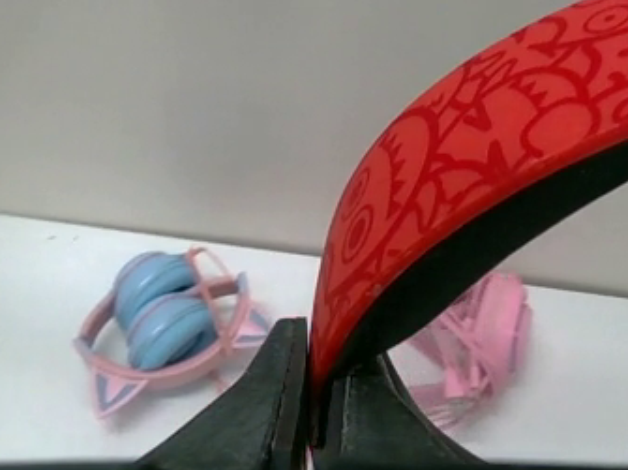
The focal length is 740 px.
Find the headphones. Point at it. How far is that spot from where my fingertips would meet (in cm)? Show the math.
Where the fingertips would meet: at (327, 343), depth ≈ 14.9 cm
Headphones: at (164, 306), depth ≈ 65.4 cm
Forward = object depth − fingertip depth = 65.4 − 14.9 = 50.5 cm
Right of the fingertips ≈ -16.6 cm
Down from the fingertips ≈ 2.3 cm
Straight-line distance = √(forward² + right² + down²) = √(50.5² + (-16.6)² + 2.3²) = 53.2 cm
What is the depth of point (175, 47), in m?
0.609
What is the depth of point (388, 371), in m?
0.119
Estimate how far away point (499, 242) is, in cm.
10.4
